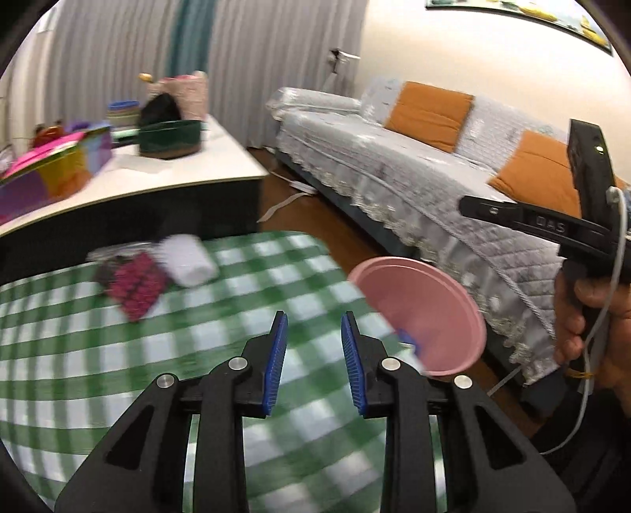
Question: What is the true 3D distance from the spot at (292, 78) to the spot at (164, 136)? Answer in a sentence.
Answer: The straight-line distance between the spot at (292, 78) and the spot at (164, 136) is 79.2 inches.

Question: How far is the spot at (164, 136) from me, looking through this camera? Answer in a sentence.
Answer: The photo places the spot at (164, 136) at a depth of 12.6 inches.

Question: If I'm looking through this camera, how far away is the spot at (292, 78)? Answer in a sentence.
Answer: From the lens, the spot at (292, 78) is about 69.1 inches away.

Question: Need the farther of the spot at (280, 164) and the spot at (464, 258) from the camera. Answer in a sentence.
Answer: Depth comparison of the spot at (280, 164) and the spot at (464, 258): the farther is the spot at (280, 164).

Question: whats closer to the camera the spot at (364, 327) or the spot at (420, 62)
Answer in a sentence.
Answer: Between the spot at (364, 327) and the spot at (420, 62), the lens is nearest to the spot at (364, 327).

